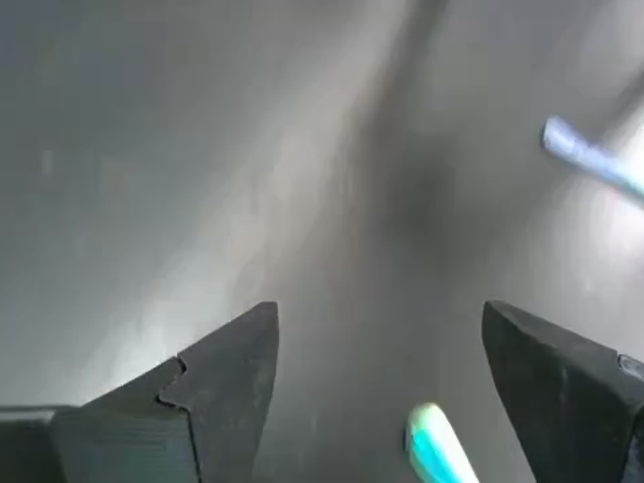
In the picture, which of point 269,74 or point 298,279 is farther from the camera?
point 269,74

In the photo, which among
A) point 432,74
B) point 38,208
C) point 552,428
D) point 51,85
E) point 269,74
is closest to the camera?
point 552,428

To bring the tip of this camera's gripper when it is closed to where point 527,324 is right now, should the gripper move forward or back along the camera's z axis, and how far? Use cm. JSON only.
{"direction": "back", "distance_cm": 2.1}

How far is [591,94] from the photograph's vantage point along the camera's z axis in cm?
34.2

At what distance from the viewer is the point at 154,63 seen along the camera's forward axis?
0.834 ft

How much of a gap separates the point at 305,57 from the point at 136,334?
202 mm

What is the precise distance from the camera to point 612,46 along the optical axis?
15.52 inches

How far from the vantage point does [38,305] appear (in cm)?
17.6

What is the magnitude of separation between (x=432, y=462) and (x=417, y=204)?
0.131 m

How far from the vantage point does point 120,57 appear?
0.252 m

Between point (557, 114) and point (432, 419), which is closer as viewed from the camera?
point (432, 419)

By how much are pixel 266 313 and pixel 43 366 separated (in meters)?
0.118

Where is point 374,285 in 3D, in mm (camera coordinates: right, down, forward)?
(26, 21, 211)

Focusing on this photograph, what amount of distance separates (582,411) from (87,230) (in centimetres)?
19.7

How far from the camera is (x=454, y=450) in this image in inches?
6.96

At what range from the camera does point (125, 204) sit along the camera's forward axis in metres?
0.206

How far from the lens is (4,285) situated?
0.177 metres

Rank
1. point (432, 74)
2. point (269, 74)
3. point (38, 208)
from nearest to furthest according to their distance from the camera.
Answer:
1. point (38, 208)
2. point (269, 74)
3. point (432, 74)

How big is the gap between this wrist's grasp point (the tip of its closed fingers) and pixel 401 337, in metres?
0.097

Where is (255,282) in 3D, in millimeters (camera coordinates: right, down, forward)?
(-30, 19, 199)

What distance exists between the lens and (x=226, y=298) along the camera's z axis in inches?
7.59

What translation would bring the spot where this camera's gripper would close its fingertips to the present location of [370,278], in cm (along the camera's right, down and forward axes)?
(0.9, -0.2, 10.4)

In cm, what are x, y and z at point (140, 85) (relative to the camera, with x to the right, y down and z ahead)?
(-10.0, -8.6, 24.4)

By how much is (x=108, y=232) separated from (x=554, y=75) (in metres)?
0.345

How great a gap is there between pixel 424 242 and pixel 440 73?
0.149m

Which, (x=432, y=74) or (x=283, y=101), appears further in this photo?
(x=432, y=74)

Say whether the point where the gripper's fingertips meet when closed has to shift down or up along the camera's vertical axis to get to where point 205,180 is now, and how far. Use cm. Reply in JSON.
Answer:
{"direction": "up", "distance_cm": 5.1}
